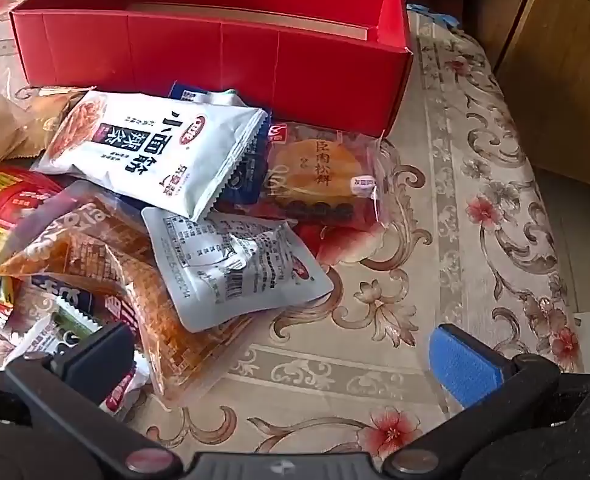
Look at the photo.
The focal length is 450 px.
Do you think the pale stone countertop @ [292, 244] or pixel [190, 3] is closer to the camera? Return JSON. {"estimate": null}
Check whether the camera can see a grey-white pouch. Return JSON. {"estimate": true}
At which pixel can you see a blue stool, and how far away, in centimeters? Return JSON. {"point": null, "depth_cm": null}
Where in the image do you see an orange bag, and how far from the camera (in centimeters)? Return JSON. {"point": [119, 267], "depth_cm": 19}
